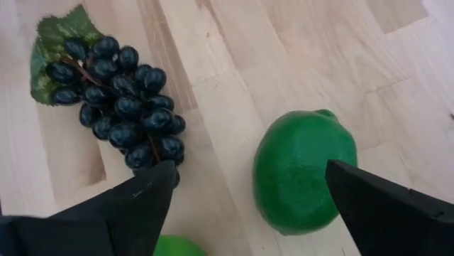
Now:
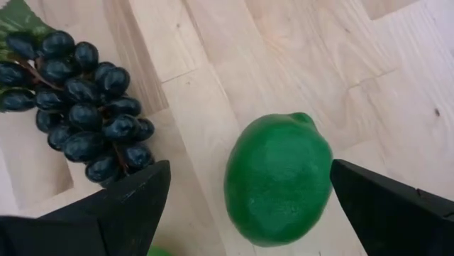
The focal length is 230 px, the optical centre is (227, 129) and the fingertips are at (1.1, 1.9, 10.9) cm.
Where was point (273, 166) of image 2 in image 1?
[302, 155]
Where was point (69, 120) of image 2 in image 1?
[114, 110]
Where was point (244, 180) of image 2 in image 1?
[274, 170]
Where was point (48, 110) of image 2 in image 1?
[93, 104]
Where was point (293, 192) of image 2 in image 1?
[320, 180]
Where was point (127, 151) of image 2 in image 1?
[162, 141]
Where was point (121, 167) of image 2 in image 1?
[155, 157]
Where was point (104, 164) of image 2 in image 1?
[142, 152]
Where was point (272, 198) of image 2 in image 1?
[301, 184]
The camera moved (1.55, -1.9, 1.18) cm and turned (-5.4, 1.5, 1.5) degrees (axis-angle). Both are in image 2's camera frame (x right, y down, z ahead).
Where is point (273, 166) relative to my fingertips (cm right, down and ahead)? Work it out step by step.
Same point in image 1: (302, 155)
Lens distortion: small
Corrected for the turn = (302, 155) rotated by (5.4, -1.5, -1.5) degrees = (295, 131)
Shift in y = 131 - 166 = -35 px
Pixels from centre = 131 - 129 = 2 px
Depth = (focal length * move down - pixels from centre * move ahead) / shift = (230 * (-1.9) - 2 * 1.18) / (-35) = (-437 - 2.36) / (-35) = -439.36 / (-35) = 12.6 cm
Right of the camera = (x - centre x) * depth / focal length = (273 - 227) * 12.6 / 230 = 2.5 cm
Down from the camera = (y - centre y) * depth / focal length = (166 - 129) * 12.6 / 230 = 2.0 cm
From the fingertips = (right, down, depth) - fingertips = (2.5, 2.0, 12.6) - (1.1, 1.9, 10.9) = (1.4, 0.1, 1.7) cm
Between the fingers? maybe
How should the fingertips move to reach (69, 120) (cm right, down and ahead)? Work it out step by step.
Same point in image 1: (114, 110)
Lens distortion: small
Corrected for the turn = (114, 110) rotated by (5.4, -1.5, -1.5) degrees = (104, 91)
Shift in x = 104 - 69 = 35 px
Pixels from centre = 104 - 227 = -123 px
Depth = (focal length * move right - pixels from centre * move ahead) / shift = (230 * 1.55 - (-123) * 1.18) / 35 = (356.5 - (-145.14)) / 35 = 501.64 / 35 = 14.3 cm
Right of the camera: about -10.0 cm
Down from the camera: about -0.5 cm
From the fingertips = (right, down, depth) - fingertips = (-10.0, -0.5, 14.3) - (1.1, 1.9, 10.9) = (-11.1, -2.4, 3.4) cm
Between the fingers? no
